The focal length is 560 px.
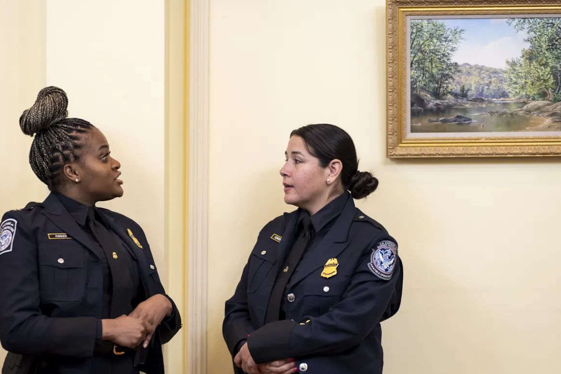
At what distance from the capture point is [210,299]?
9.96ft

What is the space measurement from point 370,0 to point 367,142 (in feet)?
2.55

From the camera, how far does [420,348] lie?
2.97 metres

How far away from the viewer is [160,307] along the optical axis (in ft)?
6.91

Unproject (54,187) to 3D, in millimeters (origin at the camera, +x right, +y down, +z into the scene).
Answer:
(-848, 1, 2088)

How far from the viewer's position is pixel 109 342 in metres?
1.96

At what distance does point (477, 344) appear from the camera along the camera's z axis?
295 cm

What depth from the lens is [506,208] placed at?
9.71 ft

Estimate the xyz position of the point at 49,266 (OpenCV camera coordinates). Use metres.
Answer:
(-0.79, 0.27, 1.91)

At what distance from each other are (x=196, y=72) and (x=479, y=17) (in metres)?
1.56

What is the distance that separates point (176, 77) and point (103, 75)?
38cm

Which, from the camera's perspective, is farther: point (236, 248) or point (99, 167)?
point (236, 248)

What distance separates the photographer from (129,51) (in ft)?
8.52

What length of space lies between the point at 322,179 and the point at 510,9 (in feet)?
5.01

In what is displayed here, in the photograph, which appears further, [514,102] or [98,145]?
[514,102]

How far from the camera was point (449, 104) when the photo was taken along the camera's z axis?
2984mm

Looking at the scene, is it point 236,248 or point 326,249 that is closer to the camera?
point 326,249

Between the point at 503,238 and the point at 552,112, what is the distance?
721 millimetres

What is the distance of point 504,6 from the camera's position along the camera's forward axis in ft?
9.70

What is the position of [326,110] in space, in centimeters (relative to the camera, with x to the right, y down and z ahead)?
(25, -42, 302)

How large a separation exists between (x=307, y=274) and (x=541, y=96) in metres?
1.73
